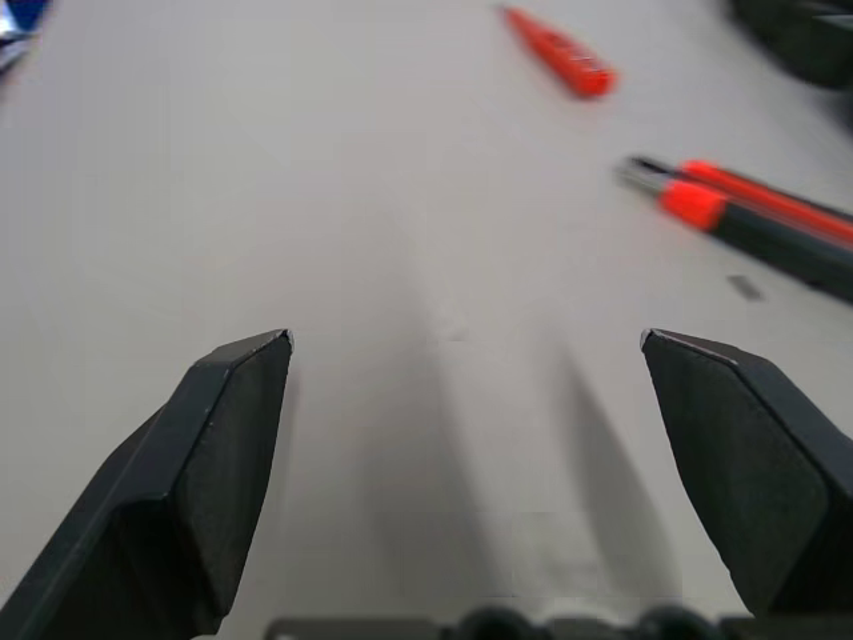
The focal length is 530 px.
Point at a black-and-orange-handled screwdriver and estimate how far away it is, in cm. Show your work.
Pixel: (816, 259)
Endpoints: (731, 244), (747, 206)
Apparent size = sqrt((747 - 731)^2 + (244 - 206)^2) = 41 px
Real size ≈ 1.3 cm
Distance = focal length * real size / apparent size = 530 * 1.3 / 41 = 16.8 cm
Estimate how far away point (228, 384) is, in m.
0.072
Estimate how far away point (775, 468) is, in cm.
6.6
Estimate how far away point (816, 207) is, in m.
0.166
